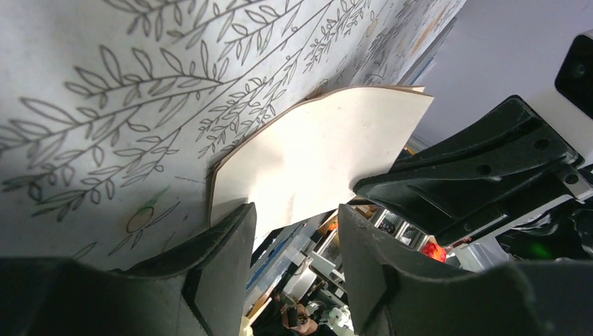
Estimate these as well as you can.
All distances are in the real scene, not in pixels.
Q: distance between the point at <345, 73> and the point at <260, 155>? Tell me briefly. Somewhere around 7.0 cm.
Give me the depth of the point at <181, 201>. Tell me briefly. 9.2 cm.
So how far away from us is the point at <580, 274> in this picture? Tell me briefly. 3.3 cm from the camera.
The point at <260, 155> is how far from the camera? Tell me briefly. Around 12.0 cm.
